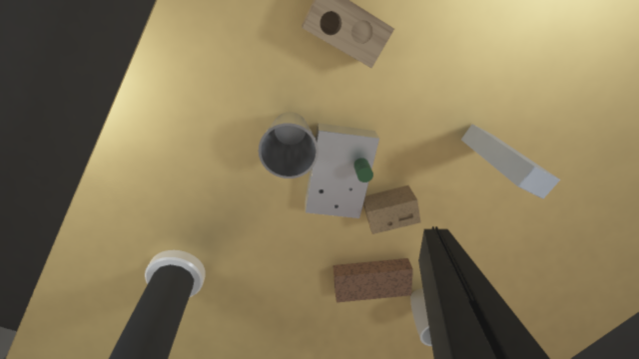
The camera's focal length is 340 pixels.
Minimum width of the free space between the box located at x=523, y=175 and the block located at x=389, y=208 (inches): 3.8
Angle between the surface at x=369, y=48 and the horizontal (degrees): 1
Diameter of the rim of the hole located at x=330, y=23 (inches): 0.9
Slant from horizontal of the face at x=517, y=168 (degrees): 90
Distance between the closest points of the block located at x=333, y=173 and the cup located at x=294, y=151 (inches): 0.3
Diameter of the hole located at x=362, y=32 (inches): 0.9
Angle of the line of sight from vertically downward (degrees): 27
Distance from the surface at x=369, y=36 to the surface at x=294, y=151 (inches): 6.7
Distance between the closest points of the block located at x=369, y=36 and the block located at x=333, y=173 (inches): 3.4
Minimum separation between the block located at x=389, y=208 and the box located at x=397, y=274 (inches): 3.5
